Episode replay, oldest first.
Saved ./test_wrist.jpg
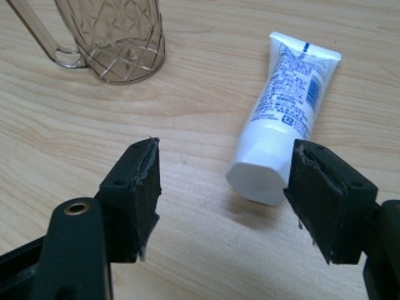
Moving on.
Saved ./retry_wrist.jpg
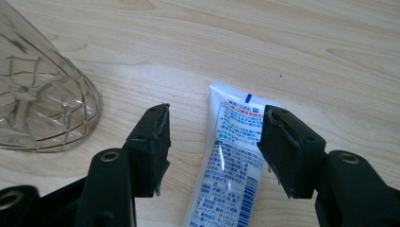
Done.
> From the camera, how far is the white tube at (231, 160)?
12.7 cm
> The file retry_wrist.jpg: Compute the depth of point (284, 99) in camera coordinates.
17.3 cm
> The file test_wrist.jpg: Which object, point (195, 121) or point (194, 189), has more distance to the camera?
point (195, 121)
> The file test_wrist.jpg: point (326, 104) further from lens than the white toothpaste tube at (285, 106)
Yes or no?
yes
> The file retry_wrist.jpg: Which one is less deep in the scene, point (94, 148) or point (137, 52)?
point (94, 148)
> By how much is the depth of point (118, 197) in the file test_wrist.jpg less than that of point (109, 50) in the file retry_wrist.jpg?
12.3 cm
